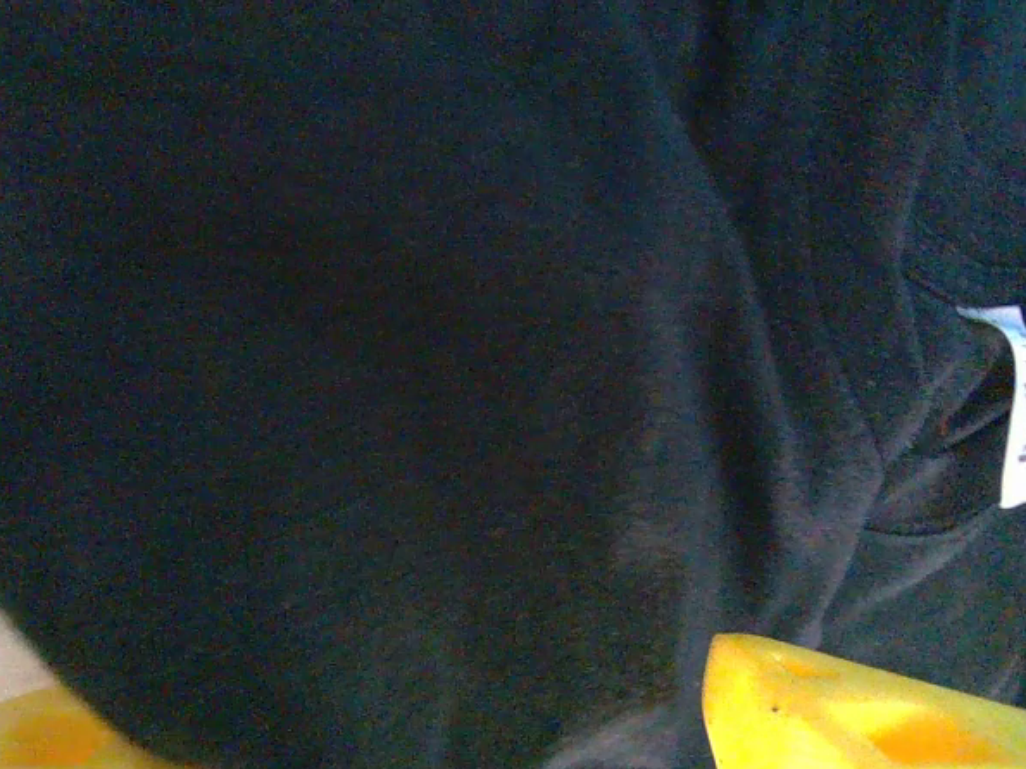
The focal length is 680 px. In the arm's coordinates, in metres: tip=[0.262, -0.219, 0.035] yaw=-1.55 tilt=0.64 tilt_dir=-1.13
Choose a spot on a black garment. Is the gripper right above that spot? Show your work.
Black garment: at (425, 362)
Where the gripper would land: (455, 648)
Error right in the image ≈ -0.003 m
Error up in the image ≈ 0.042 m
Image right, in the arm's axes = (cos(yaw), sin(yaw)) = (cos(-1.55), sin(-1.55)) = (0.021, -1.000)
Image up, in the arm's axes = (-sin(yaw), cos(yaw)) = (1.000, 0.021)
Move = error right · image right + error up · image up = -0.003 · (0.021, -1.000) + 0.042 · (1.000, 0.021) = (0.042, 0.004) m
Target = tip + move = (0.262, -0.219) + (0.042, 0.004) = (0.304, -0.215) m
Length of the move = √(0.042² + 0.004²) = 0.042 m
Lined up (within 0.02 m)? 0.042 ≥ 0.02, so no
